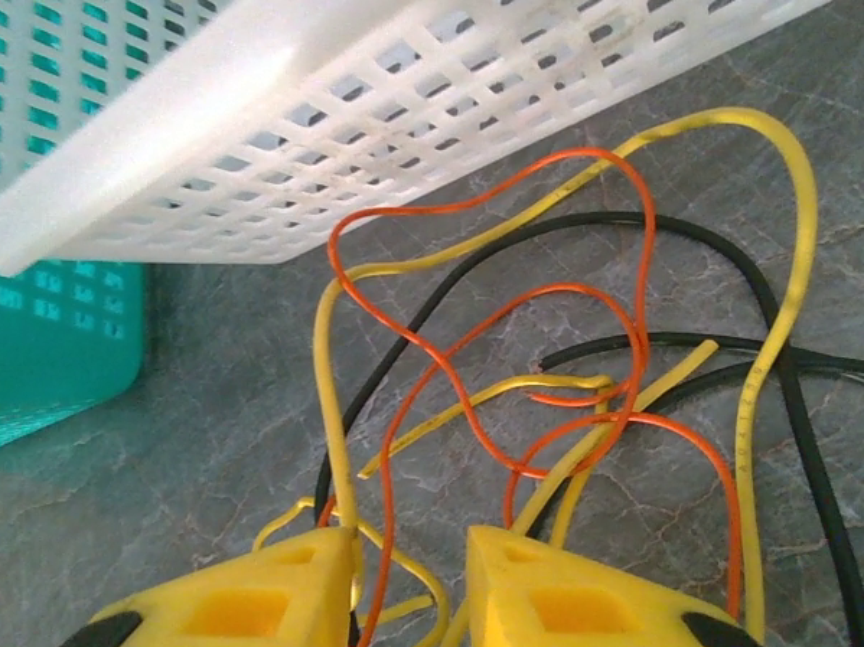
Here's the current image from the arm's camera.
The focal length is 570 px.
If the white basket at (253, 180) were knocked straight sideways toward the closer of the photo's left and right edges, which edge would it head for, right or left?

left

Moving sideways, through which edge could the teal basket at (42, 345) leave the frame only after the longer trip: right or left?

right

Starting from the middle of the photo, should the arm slide right or left to avoid the white basket at (253, 180)?

right

